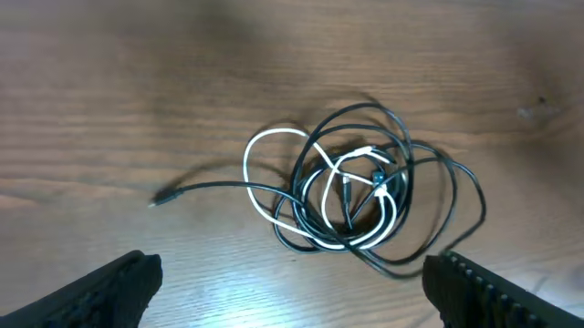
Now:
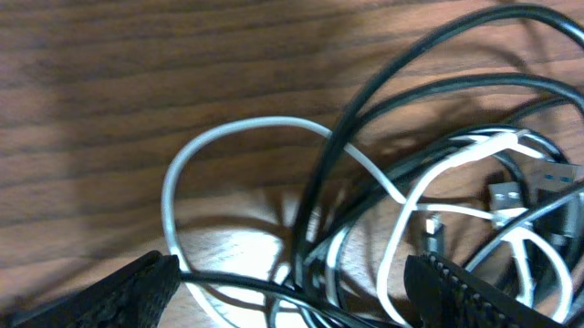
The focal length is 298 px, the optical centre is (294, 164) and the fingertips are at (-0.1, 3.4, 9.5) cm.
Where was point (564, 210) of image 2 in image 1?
[397, 182]
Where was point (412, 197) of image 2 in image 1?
[336, 165]
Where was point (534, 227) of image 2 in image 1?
[387, 189]
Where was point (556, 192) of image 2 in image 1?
[392, 173]
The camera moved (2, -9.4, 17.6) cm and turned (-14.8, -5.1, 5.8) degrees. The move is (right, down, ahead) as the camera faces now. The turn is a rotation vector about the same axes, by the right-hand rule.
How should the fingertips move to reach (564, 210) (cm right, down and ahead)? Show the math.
Same point in image 1: (397, 182)
Lens distortion: small
Corrected for the turn = (397, 182) rotated by (14.8, 5.1, -5.8) degrees = (428, 91)
Disparity in x = 428 - 564 = -136 px
Pixels from centre = 428 - 294 = 134 px
Depth = (focal length · move right - pixels from centre · move ahead) / disparity = (298 · 2 - 134 · 17.6) / (-136) = (596 - 2358.4) / (-136) = -1762.4 / (-136) = 13.0 cm
Right of the camera ≈ 12.0 cm
Down from the camera ≈ 2.1 cm
From the fingertips = (right, down, depth) - fingertips = (12.0, 2.1, 13.0) - (-0.1, 3.4, 9.5) = (12.1, -1.3, 3.5) cm
If I closed now, would that point be between the fingertips? no
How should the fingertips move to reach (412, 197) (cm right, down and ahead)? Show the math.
Same point in image 1: (336, 165)
Lens distortion: small
Corrected for the turn = (336, 165) rotated by (14.8, 5.1, -5.8) degrees = (361, 80)
Disparity in y = 80 - 197 = -117 px
Pixels from centre = 80 - 164 = -84 px
Depth = (focal length · move down - pixels from centre · move ahead) / disparity = (298 · (-9.4) - (-84) · 17.6) / (-117) = (-2801.2 - (-1478.4)) / (-117) = -1322.8 / (-117) = 11.3 cm
Right of the camera = (x - centre x) · depth / focal length = (412 - 294) · 11.3 / 298 = 4.5 cm
Down from the camera = (y - centre y) · depth / focal length = (197 - 164) · 11.3 / 298 = 1.3 cm
From the fingertips = (right, down, depth) - fingertips = (4.5, 1.3, 11.3) - (-0.1, 3.4, 9.5) = (4.6, -2.1, 1.8) cm
If I closed now, would that point be between the fingertips? no
